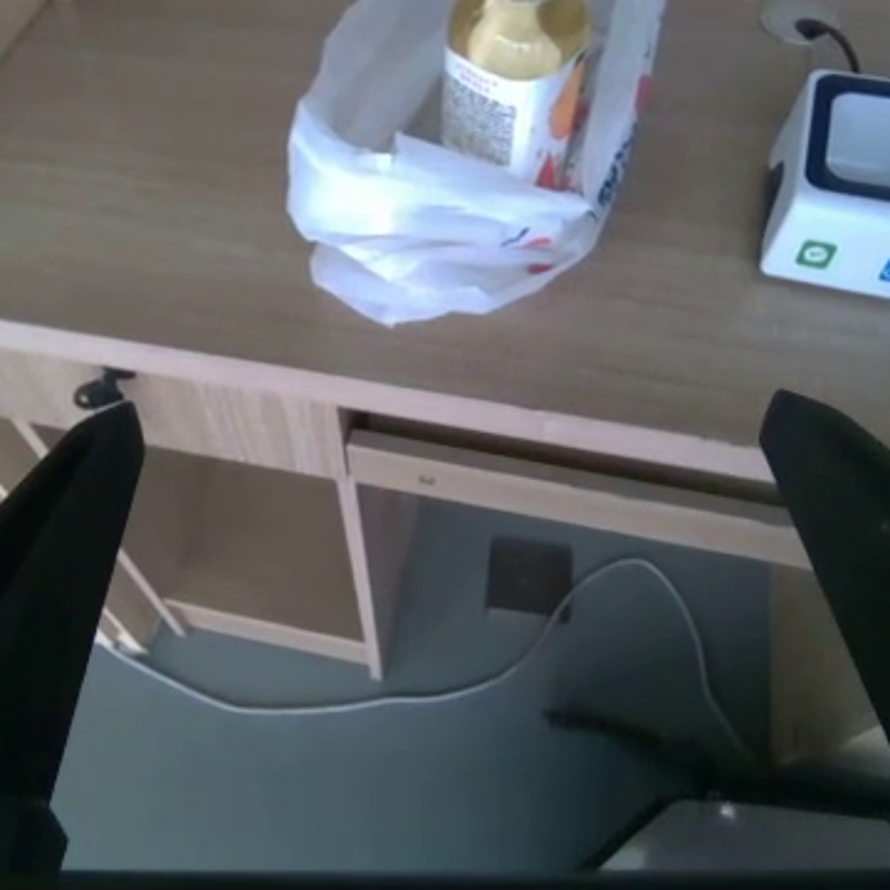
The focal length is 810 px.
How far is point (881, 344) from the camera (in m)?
0.46
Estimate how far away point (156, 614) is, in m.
1.11
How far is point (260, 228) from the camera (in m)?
0.52
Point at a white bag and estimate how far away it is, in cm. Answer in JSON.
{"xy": [441, 236], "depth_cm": 43.2}
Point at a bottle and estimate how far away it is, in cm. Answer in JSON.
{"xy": [517, 38], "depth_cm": 38.2}
